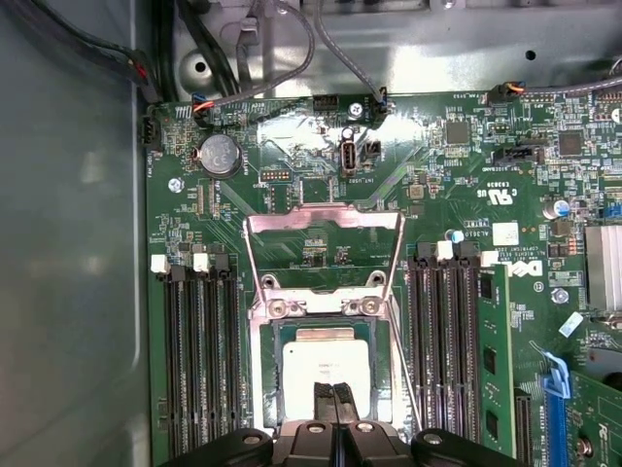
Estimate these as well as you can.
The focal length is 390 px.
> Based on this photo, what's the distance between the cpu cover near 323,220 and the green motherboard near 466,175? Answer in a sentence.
I'd say 7.8 centimeters.
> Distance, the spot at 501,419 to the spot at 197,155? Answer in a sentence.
It's about 19.0 centimeters.
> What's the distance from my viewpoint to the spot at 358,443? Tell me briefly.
About 10.2 centimeters from the camera.
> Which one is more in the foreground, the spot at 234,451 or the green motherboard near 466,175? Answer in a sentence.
That's the spot at 234,451.
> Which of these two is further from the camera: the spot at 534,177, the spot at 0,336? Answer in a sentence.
The spot at 534,177 is further away.
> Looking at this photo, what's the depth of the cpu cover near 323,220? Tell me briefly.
Depth: 19.5 centimeters.
